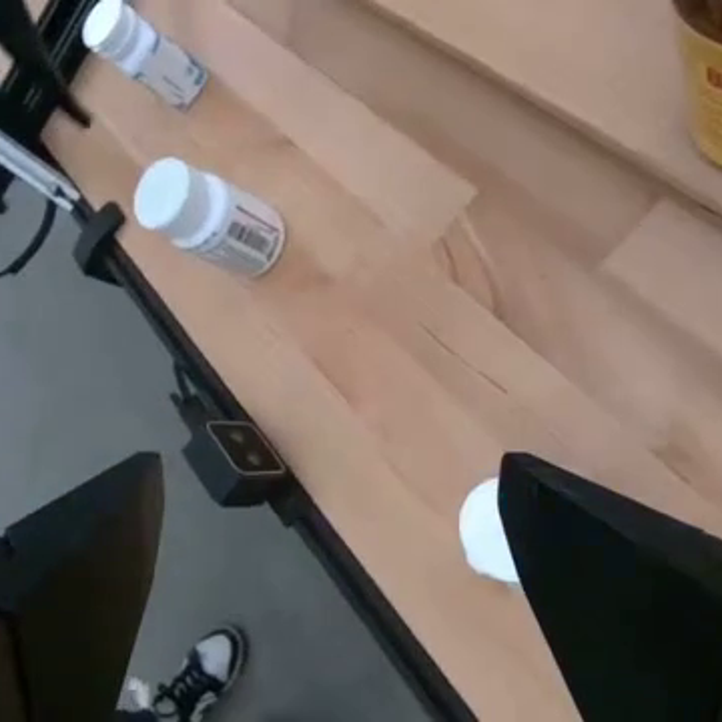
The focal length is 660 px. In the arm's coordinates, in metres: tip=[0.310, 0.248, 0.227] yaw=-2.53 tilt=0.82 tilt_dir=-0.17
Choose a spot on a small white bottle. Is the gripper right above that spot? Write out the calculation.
Small white bottle: at (217, 221)
Going straight down, the gripper lands at: (620, 484)
Offset right in the image ≈ -0.187 m
Offset up in the image ≈ 0.151 m
Image right, in the arm's axes = (cos(yaw), sin(yaw)) = (cos(-2.53), sin(-2.53)) = (-0.819, -0.574)
Image up, in the arm's axes = (-sin(yaw), cos(yaw)) = (0.574, -0.819)
Move = offset right · image right + offset up · image up = -0.187 · (-0.819, -0.574) + 0.151 · (0.574, -0.819) = (0.240, -0.016) m
Target = tip + move = (0.310, 0.248) + (0.240, -0.016) = (0.550, 0.232) m
Length of the move = √(0.240² + (-0.016)²) = 0.241 m
Lined up (within 0.02 m)? 0.241 ≥ 0.02, so no
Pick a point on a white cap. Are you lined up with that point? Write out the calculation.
White cap: at (173, 199)
Going straight down, the gripper lands at: (620, 484)
Offset right in the image ≈ -0.196 m
Offset up in the image ≈ 0.157 m
Image right, in the arm's axes = (cos(yaw), sin(yaw)) = (cos(-2.53), sin(-2.53)) = (-0.819, -0.574)
Image up, in the arm's axes = (-sin(yaw), cos(yaw)) = (0.574, -0.819)
Move = offset right · image right + offset up · image up = -0.196 · (-0.819, -0.574) + 0.157 · (0.574, -0.819) = (0.251, -0.016) m
Target = tip + move = (0.310, 0.248) + (0.251, -0.016) = (0.561, 0.232) m
Length of the move = √(0.251² + (-0.016)²) = 0.252 m
Lined up (within 0.02 m)? 0.252 ≥ 0.02, so no
